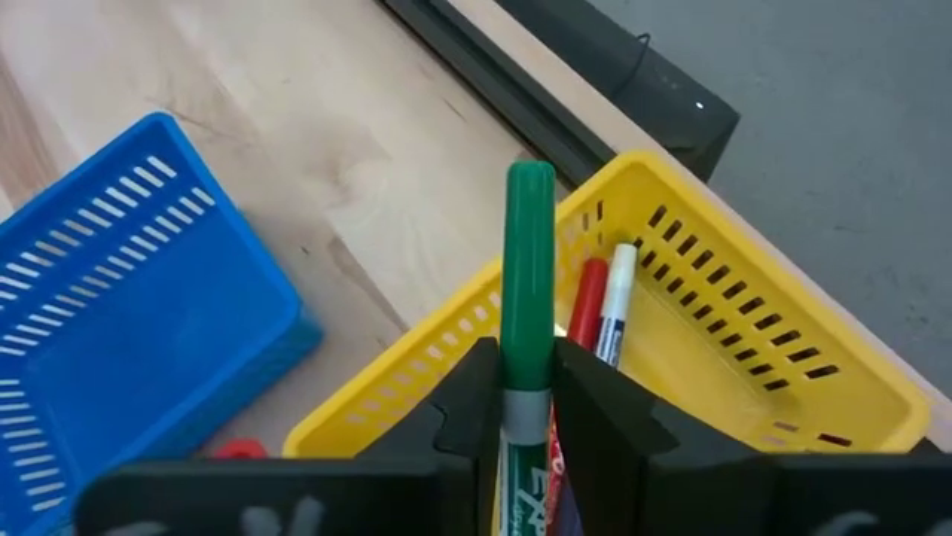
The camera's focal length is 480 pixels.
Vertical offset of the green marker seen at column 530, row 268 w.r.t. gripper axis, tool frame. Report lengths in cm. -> up by 2.1
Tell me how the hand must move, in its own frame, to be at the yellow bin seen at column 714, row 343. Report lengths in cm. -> right by 8.1 / down by 3.6 / forward by 6.8
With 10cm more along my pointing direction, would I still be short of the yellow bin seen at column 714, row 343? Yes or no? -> no
